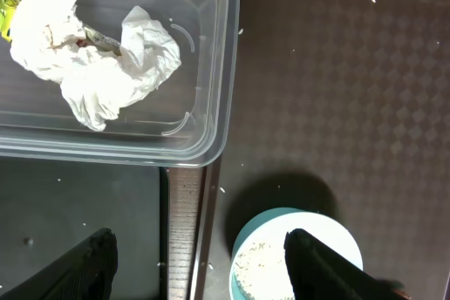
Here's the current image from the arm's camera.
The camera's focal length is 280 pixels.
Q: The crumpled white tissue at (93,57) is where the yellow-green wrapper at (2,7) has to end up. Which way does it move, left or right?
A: right
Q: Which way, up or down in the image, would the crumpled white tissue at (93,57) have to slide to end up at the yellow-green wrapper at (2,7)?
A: up
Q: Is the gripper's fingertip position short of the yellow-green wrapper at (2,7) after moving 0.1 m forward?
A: yes
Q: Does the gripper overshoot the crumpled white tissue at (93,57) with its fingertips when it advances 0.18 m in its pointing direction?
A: yes
